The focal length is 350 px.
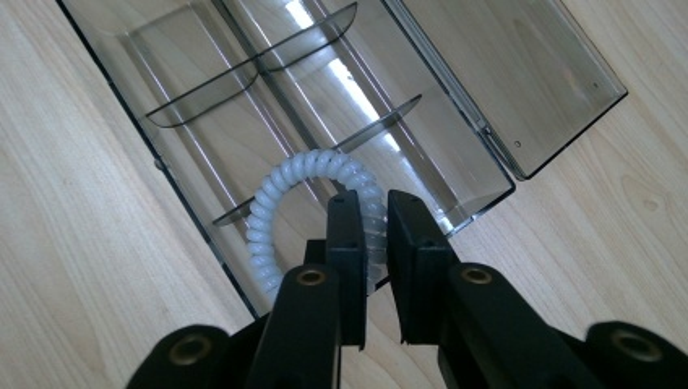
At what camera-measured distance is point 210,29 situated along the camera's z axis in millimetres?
197

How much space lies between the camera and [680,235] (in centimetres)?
21.1

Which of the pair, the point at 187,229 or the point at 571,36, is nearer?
the point at 187,229

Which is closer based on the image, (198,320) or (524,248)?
(198,320)

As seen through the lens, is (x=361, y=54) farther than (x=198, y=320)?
Yes

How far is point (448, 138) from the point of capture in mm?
203

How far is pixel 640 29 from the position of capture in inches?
9.04

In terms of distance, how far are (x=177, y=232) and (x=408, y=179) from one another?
0.125 metres

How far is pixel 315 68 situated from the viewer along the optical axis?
0.200 m

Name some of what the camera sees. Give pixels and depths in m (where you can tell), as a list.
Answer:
- white spiral hair tie (304,190)
- open lid (520,80): 0.215 m
- box (244,89): 0.193 m

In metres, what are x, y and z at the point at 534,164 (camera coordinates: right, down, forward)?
(0.113, -0.018, 0.207)

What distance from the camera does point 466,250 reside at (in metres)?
0.196

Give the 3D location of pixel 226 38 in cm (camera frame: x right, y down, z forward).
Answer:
(-6.6, -8.8, 19.7)

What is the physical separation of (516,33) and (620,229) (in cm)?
13.5

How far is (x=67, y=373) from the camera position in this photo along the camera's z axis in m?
0.166

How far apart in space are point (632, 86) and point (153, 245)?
299 millimetres

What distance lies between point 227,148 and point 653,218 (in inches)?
9.95

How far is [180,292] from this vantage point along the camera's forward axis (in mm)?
176
